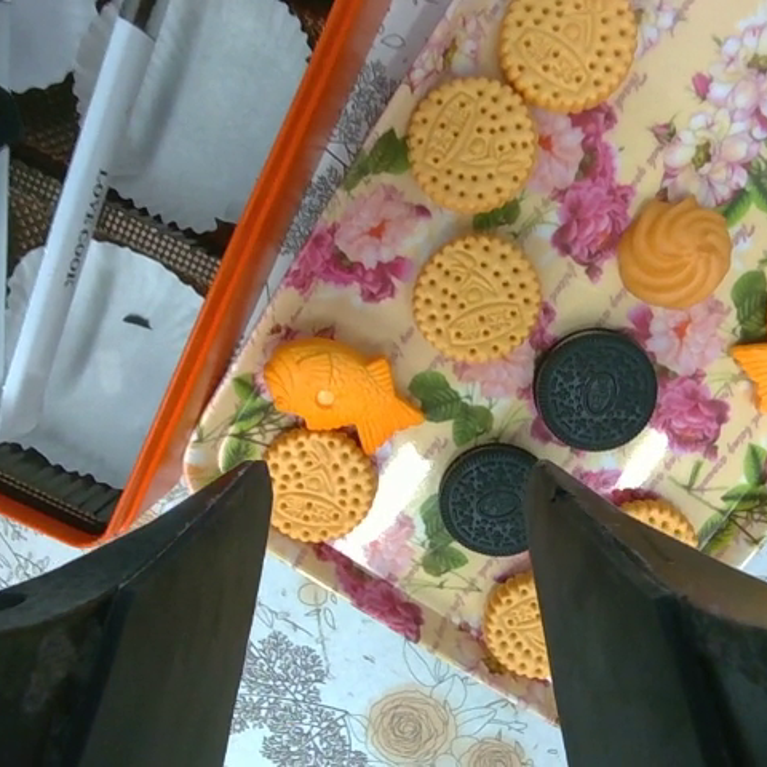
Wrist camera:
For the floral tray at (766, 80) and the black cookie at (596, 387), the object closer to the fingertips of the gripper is the black cookie.
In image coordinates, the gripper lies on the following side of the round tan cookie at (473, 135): left.
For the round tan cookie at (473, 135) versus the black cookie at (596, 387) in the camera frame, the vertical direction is up.
